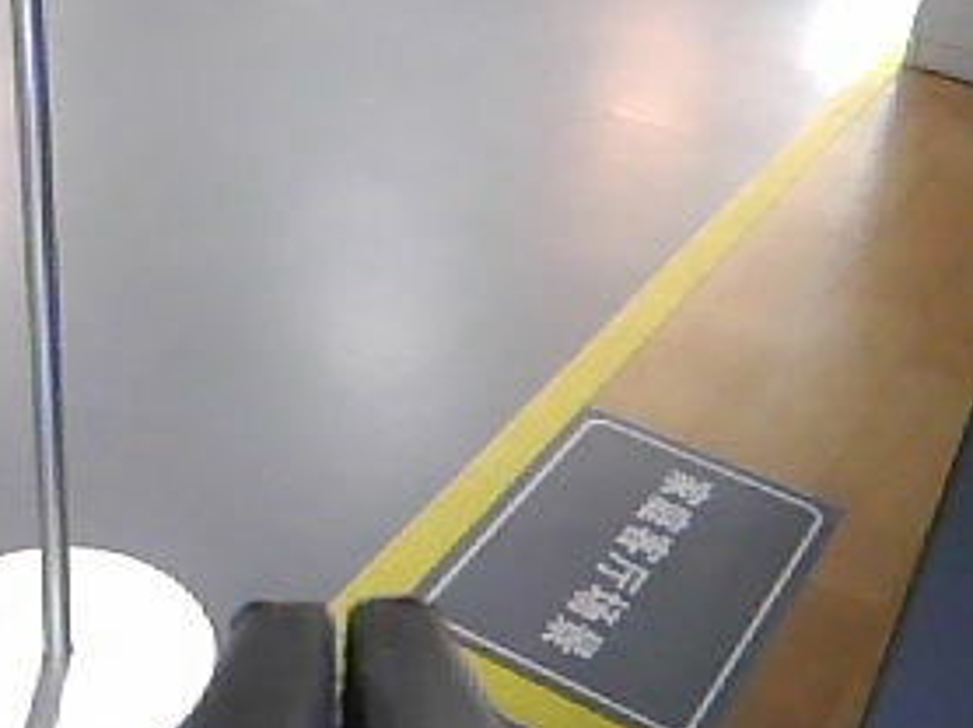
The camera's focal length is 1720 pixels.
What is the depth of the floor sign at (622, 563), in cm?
172.0
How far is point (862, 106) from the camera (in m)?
2.805
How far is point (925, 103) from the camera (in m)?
2.829
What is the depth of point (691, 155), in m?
2.581
